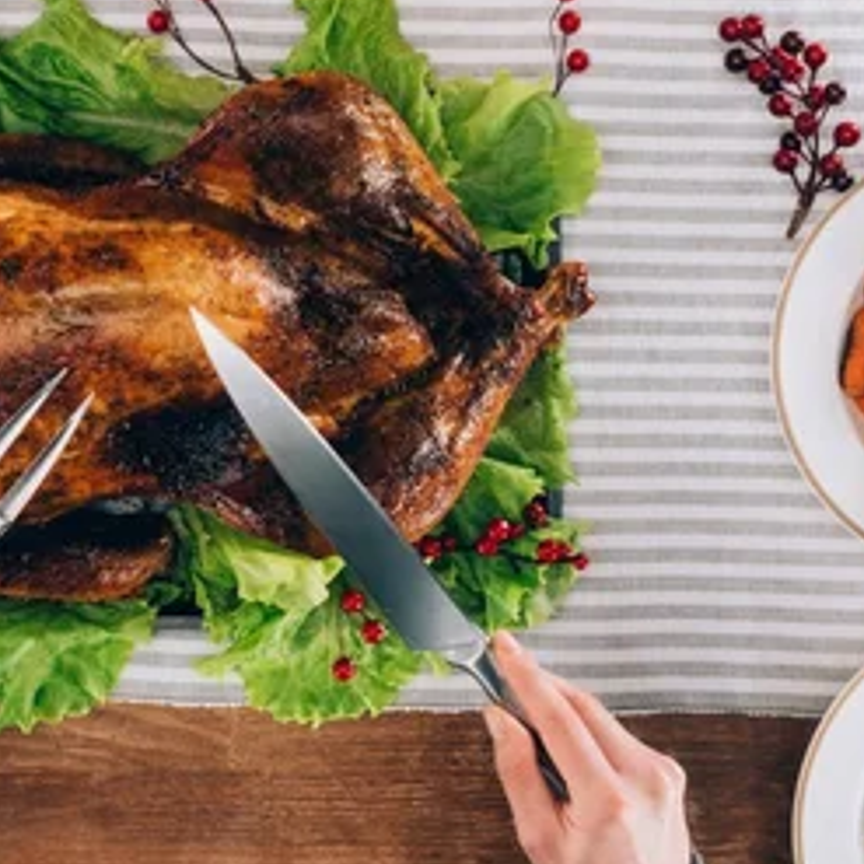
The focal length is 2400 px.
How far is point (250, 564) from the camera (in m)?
1.110
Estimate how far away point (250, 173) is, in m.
1.086
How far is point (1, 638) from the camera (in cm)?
113.6
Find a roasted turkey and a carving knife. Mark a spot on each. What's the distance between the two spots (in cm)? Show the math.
Roasted turkey: at (120, 327), depth ≈ 105.2 cm
Carving knife: at (362, 529), depth ≈ 105.2 cm
Offset in the image plane ≈ 13.8 cm
Depth offset = 105.2 - 105.2 = 0.0 cm
Distance = sqrt(offset in the image plane^2 + depth offset^2) = sqrt(13.8^2 + 0.0^2) = 13.8 cm
